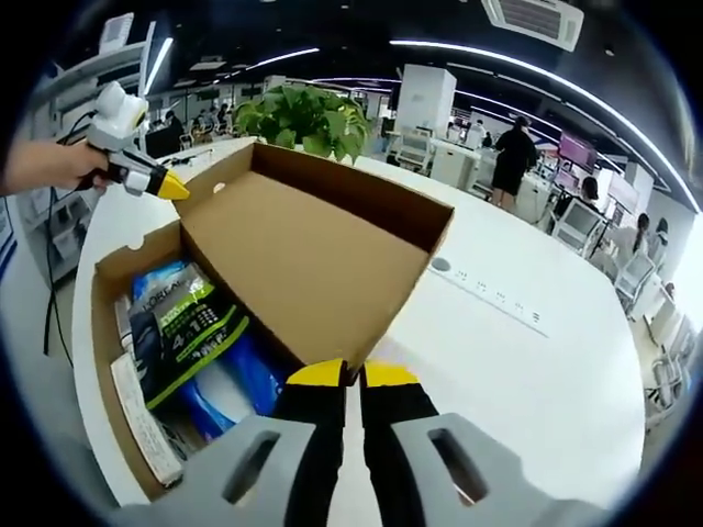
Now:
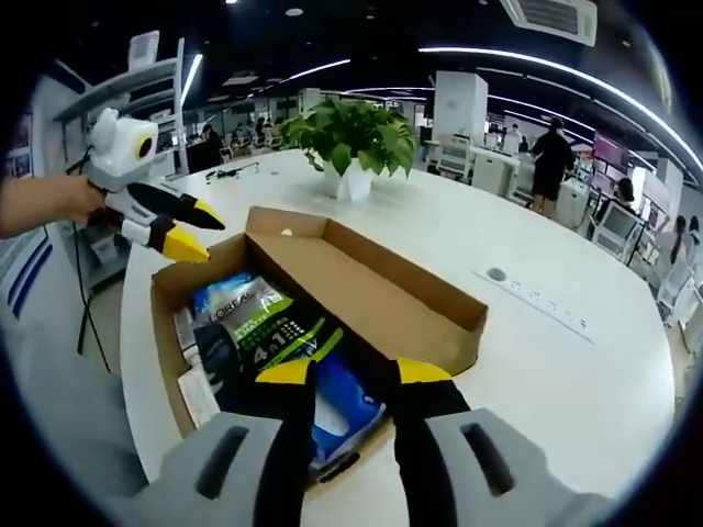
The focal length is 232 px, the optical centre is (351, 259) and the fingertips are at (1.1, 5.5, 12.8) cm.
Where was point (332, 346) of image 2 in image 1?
[240, 334]
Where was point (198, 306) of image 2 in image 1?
[136, 294]
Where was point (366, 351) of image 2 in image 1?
[270, 339]
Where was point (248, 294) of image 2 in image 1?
[178, 282]
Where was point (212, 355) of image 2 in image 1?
[141, 342]
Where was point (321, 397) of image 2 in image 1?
[233, 385]
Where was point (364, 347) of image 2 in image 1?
[268, 335]
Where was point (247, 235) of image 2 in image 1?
[181, 222]
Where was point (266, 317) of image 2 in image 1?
[188, 305]
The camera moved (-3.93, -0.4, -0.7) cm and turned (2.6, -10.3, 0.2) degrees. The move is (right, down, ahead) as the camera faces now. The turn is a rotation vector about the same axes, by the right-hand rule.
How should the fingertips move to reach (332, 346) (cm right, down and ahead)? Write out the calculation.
In image 1: (240, 334)
Lens distortion: too large to triangulate
Depth ≈ 16.6 cm
Right of the camera ≈ -1.4 cm
Down from the camera ≈ 6.6 cm
From the fingertips = (right, down, depth) - fingertips = (-1.4, 6.6, 16.6) - (1.1, 5.5, 12.8) = (-2.5, 1.1, 3.8) cm
If I closed now, would that point be between the fingertips? no
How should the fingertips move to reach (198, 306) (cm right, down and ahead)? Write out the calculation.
In image 1: (136, 294)
Lens distortion: too large to triangulate
Depth ≈ 25.4 cm
Right of the camera ≈ -20.4 cm
Down from the camera ≈ 6.3 cm
From the fingertips = (right, down, depth) - fingertips = (-20.4, 6.3, 25.4) - (1.1, 5.5, 12.8) = (-21.5, 0.8, 12.6) cm
If I closed now, would that point be between the fingertips? no
